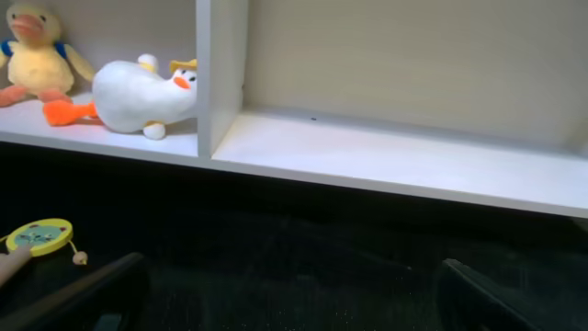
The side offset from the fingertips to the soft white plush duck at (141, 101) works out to 158 millimeters to the left.
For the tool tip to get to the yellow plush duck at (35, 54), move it 320 millimeters to the left, 25 millimeters up and 311 millimeters forward.
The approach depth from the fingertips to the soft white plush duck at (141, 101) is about 229 millimeters.
